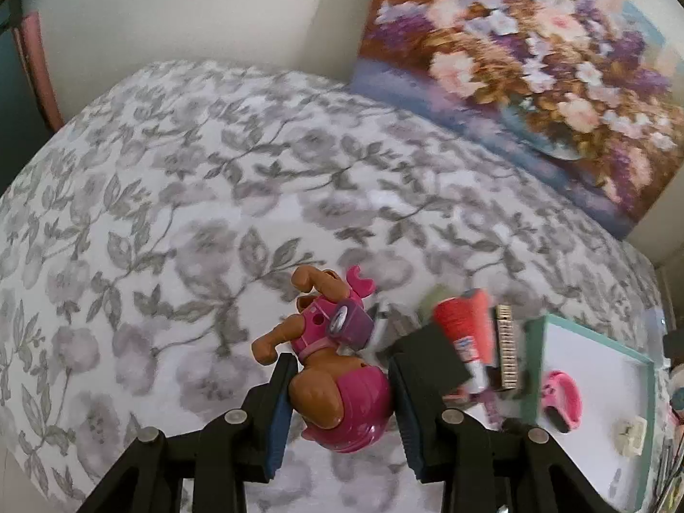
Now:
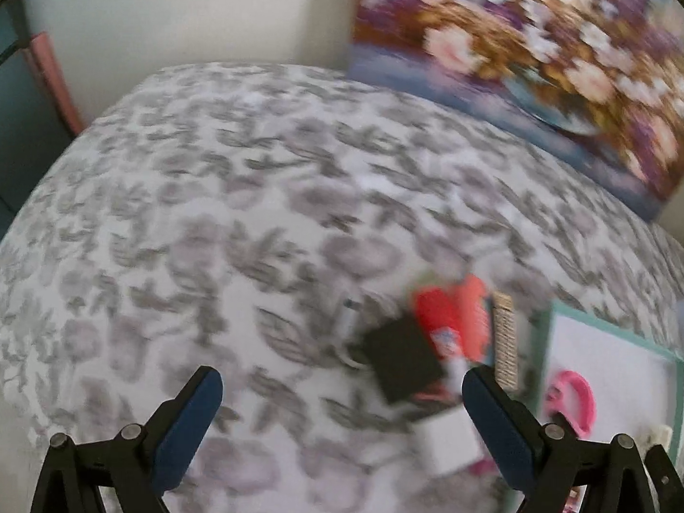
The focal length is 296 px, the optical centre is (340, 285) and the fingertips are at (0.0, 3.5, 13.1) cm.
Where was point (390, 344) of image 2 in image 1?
[416, 351]
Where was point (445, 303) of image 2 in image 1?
[465, 314]
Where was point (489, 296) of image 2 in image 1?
[493, 307]
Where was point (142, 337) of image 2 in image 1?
[150, 347]
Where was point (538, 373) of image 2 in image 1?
[534, 373]
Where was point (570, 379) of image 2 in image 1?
[560, 378]
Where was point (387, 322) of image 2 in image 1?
[410, 330]
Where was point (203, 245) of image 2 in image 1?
[216, 251]
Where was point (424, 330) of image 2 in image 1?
[448, 339]
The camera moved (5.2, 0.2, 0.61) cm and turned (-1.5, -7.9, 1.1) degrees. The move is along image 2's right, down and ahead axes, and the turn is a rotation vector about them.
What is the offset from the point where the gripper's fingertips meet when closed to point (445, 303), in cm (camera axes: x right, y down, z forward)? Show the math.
In image 1: (465, 314)
Lens distortion: small
Corrected for the turn = (465, 314) rotated by (1.5, 7.9, -1.1) degrees = (517, 305)
Disparity in x = 517 - 445 = 72 px
Pixels from centre = 517 - 340 = 177 px
Depth = (focal length × move right - pixels from centre × move ahead) / disparity = (296 × 5.2 - 177 × 0.61) / 72 = (1539.2 - 107.97) / 72 = 1431.23 / 72 = 19.9 cm
Right of the camera ≈ 7.4 cm
Down from the camera ≈ 1.2 cm
From the fingertips = (right, down, depth) - fingertips = (7.4, 1.2, 19.9) - (0.0, 3.5, 13.1) = (7.4, -2.3, 6.8) cm
Between the fingers? no
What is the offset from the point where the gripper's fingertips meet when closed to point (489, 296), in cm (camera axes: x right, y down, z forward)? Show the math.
In image 1: (493, 307)
Lens distortion: noticeable, but triangulation still works here
Corrected for the turn = (493, 307) rotated by (1.5, 7.9, -1.1) degrees = (549, 297)
Disparity in x = 549 - 489 = 60 px
Pixels from centre = 549 - 340 = 209 px
Depth = (focal length × move right - pixels from centre × move ahead) / disparity = (296 × 5.2 - 209 × 0.61) / 60 = (1539.2 - 127.49) / 60 = 1411.71 / 60 = 23.5 cm
Right of the camera ≈ 13.0 cm
Down from the camera ≈ 1.0 cm
From the fingertips = (right, down, depth) - fingertips = (13.0, 1.0, 23.5) - (0.0, 3.5, 13.1) = (13.0, -2.5, 10.4) cm
Between the fingers? no
